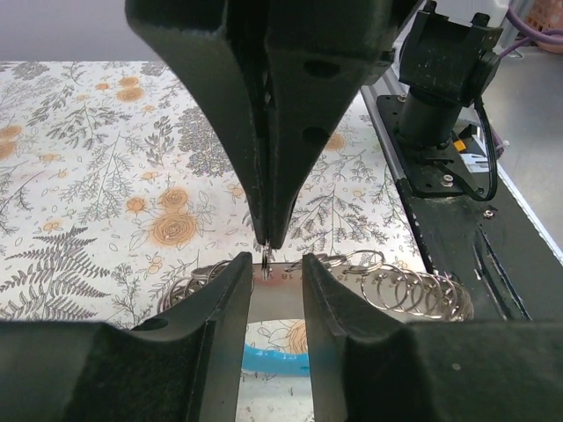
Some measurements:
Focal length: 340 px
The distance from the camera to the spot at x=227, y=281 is 11 centimetres.
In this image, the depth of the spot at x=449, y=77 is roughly 32 centimetres.
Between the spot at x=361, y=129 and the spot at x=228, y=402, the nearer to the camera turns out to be the spot at x=228, y=402.
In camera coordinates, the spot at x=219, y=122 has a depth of 10 centimetres.
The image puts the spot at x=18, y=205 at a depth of 35 centimetres.
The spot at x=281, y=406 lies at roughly 23 centimetres from the camera.
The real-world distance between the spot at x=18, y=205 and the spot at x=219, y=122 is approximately 36 centimetres.
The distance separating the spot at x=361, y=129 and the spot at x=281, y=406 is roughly 34 centimetres.
